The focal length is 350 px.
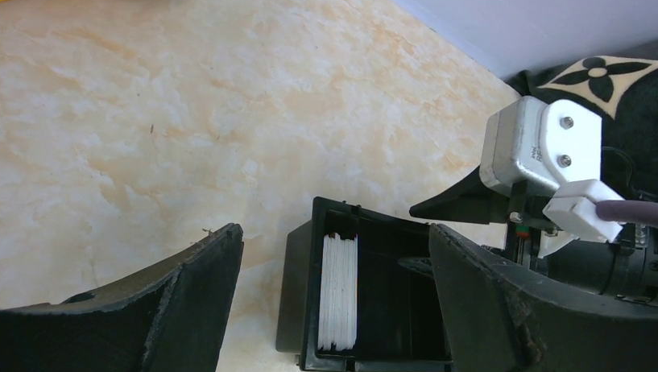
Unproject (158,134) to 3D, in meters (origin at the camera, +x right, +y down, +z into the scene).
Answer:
(-0.147, -0.044, 0.301)

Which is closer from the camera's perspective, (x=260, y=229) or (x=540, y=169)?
(x=540, y=169)

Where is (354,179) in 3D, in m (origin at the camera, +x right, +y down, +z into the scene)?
(0.029, -0.007, 0.389)

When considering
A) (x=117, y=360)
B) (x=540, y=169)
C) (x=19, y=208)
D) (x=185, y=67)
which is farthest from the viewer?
(x=185, y=67)

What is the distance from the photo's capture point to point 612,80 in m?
0.541

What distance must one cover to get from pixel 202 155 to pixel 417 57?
37.6cm

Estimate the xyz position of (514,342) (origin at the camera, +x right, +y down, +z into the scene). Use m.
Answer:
(0.042, 0.036, 0.078)

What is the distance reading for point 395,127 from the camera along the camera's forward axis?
0.452 m

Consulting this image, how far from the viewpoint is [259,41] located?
0.393m

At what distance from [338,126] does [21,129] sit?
0.919 feet

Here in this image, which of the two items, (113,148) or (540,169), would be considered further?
(113,148)

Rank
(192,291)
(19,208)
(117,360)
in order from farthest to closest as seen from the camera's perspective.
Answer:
(19,208) → (192,291) → (117,360)

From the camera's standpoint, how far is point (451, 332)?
0.391ft

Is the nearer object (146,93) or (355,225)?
(355,225)

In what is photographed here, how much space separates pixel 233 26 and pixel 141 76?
0.122 m

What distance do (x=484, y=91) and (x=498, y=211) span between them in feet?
1.349

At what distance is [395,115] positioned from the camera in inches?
18.16

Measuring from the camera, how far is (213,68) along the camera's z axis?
351 millimetres

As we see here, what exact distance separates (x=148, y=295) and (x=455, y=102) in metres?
0.546

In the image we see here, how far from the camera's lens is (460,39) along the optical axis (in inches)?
24.52

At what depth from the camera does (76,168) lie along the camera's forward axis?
0.860 feet

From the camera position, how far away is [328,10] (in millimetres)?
470

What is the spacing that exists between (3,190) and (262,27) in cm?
28.8
